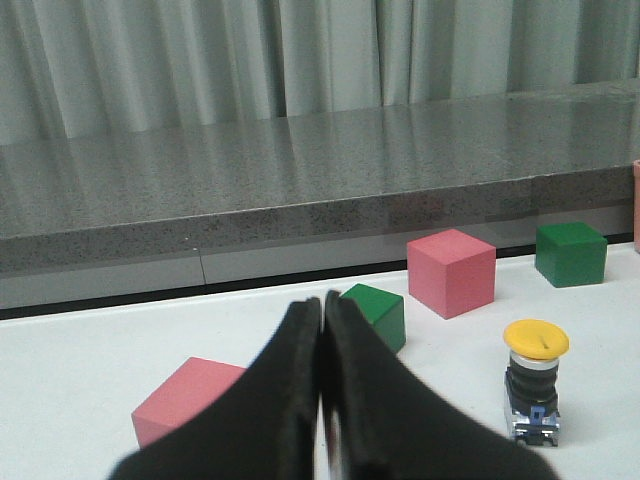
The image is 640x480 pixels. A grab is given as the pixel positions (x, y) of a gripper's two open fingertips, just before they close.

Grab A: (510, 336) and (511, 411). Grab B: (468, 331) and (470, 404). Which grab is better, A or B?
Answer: A

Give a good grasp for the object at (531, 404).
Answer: [[484, 364], [584, 383]]

